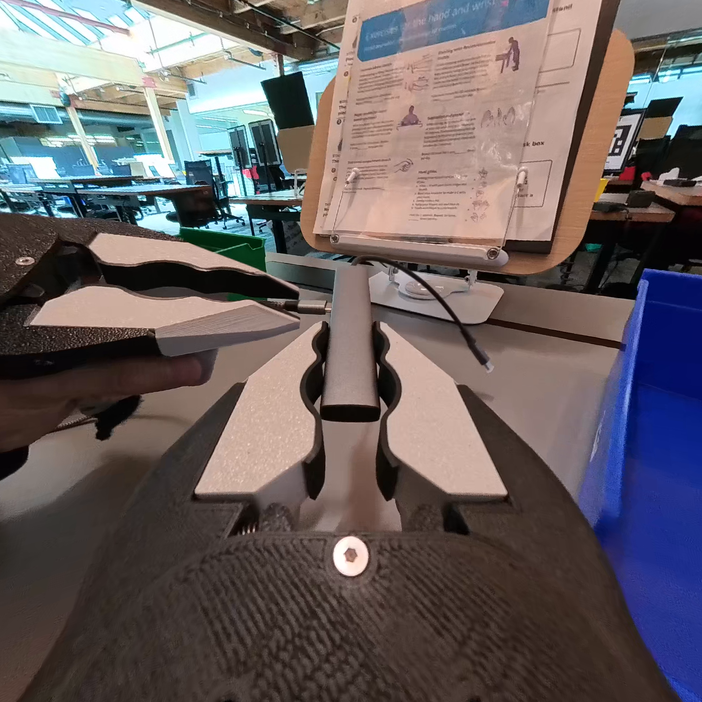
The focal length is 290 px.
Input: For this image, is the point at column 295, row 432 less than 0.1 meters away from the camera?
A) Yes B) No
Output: A
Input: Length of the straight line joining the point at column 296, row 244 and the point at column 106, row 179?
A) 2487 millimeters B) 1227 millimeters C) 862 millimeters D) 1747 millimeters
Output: A
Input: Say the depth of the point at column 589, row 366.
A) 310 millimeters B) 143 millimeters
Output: A
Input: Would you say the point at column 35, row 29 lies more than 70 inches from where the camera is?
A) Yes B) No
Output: A
